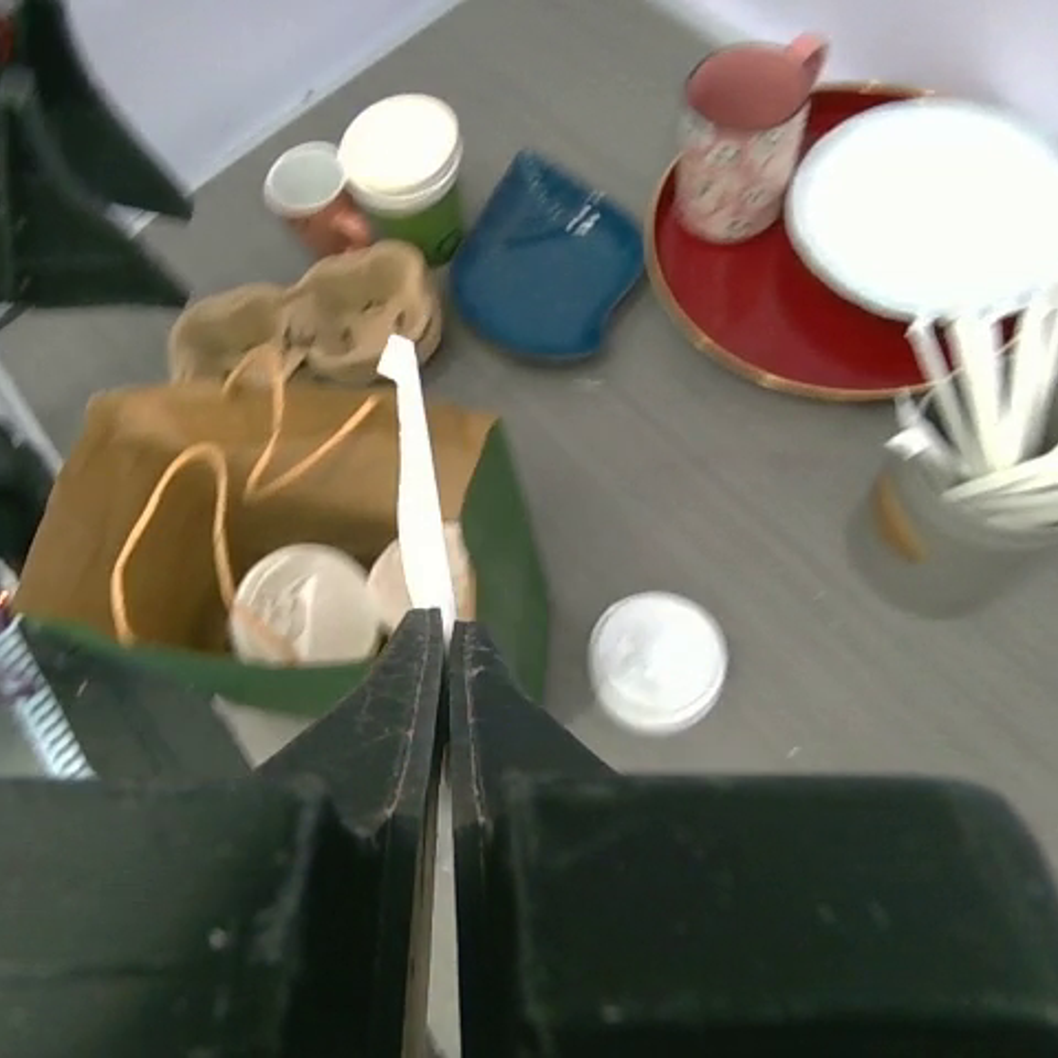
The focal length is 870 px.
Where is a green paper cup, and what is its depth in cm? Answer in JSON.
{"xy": [402, 153], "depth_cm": 64.3}
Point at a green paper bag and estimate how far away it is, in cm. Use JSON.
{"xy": [329, 483], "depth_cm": 47.8}
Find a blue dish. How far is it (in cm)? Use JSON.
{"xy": [549, 258], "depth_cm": 72.5}
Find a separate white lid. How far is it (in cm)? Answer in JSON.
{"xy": [935, 208], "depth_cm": 65.6}
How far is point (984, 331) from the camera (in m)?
0.454
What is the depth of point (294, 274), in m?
0.776
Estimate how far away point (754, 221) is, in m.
0.682
